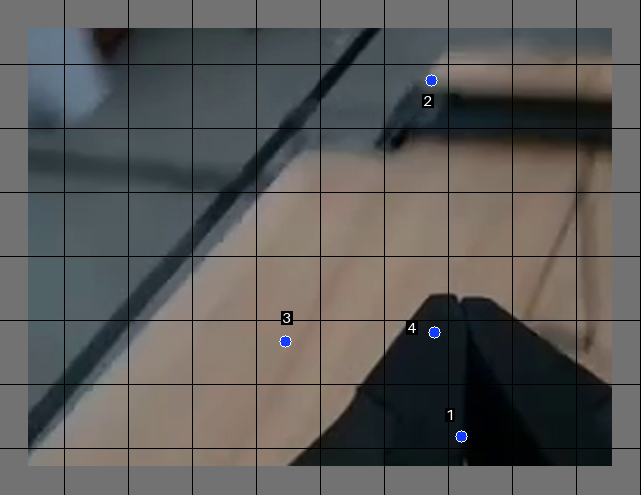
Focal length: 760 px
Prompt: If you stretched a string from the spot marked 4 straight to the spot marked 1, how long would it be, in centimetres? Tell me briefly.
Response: Best guess: 2.5cm.

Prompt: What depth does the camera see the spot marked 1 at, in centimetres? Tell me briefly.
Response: Roughly 6.7cm from the viewpoint.

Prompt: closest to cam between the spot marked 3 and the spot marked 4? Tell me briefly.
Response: I'd say the spot marked 4.

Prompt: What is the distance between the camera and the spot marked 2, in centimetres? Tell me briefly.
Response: Roughly 84.0cm.

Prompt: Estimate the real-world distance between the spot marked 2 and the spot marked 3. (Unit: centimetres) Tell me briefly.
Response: Roughly 52.8cm.

